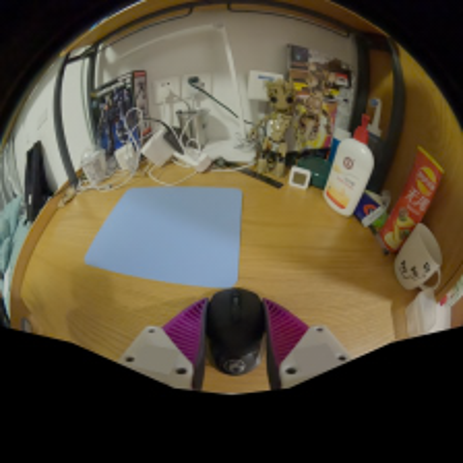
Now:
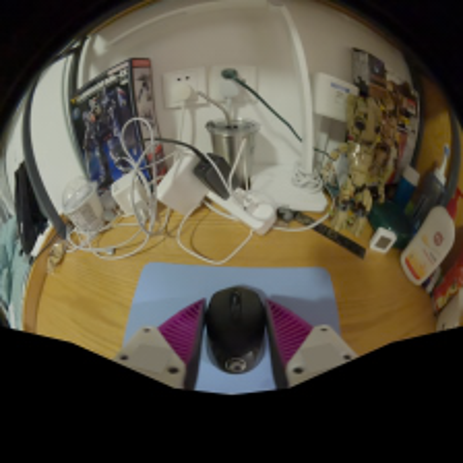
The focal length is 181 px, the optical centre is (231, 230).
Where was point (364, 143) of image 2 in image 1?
[280, 111]
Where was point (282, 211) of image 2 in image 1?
[217, 159]
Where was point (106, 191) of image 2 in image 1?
[110, 157]
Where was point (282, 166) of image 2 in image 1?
[232, 139]
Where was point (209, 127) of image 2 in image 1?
[178, 113]
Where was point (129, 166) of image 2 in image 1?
[127, 138]
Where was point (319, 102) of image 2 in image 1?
[249, 90]
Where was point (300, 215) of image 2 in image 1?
[233, 165]
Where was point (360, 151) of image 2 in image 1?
[279, 118]
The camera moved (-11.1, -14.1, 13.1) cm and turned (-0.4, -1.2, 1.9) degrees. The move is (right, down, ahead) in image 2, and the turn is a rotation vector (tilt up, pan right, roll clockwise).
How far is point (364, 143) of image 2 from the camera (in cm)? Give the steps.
In image 1: (280, 111)
Lens distortion: too large to triangulate
Estimated depth ≈ 21.2 cm
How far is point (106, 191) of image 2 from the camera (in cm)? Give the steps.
In image 1: (110, 157)
Lens distortion: too large to triangulate
Estimated depth ≈ 35.1 cm
